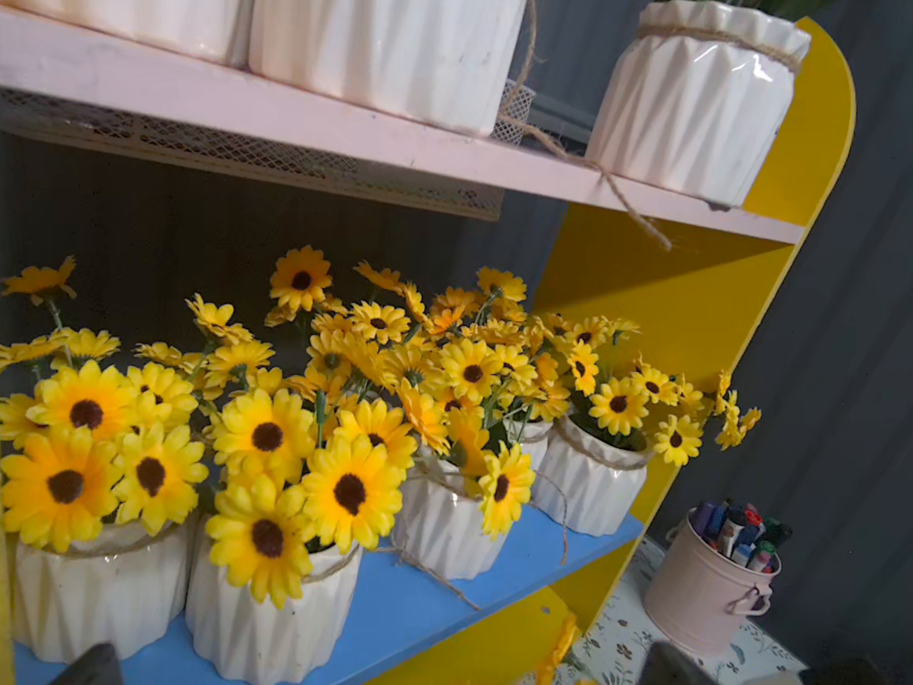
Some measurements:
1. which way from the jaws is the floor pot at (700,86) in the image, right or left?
right
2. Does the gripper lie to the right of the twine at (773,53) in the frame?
no
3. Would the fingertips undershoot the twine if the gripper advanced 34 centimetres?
no
